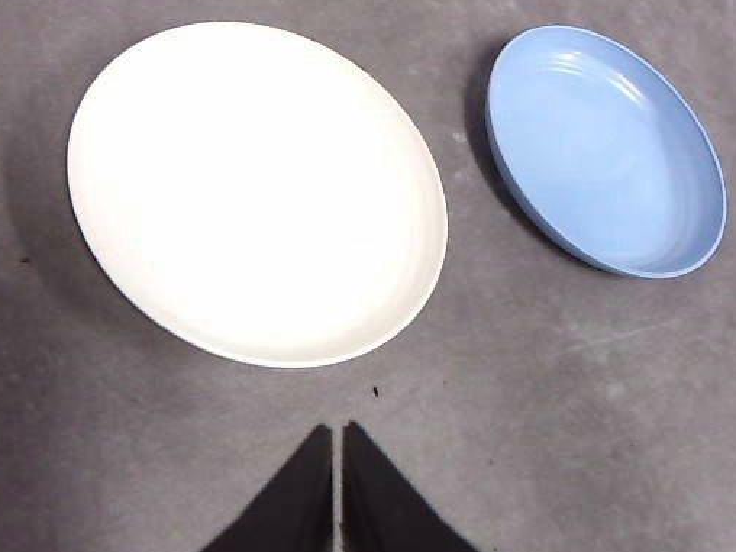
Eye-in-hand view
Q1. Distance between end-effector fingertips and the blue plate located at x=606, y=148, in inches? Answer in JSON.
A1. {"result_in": 17.1}

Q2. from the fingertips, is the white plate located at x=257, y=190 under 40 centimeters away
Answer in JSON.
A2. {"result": true}

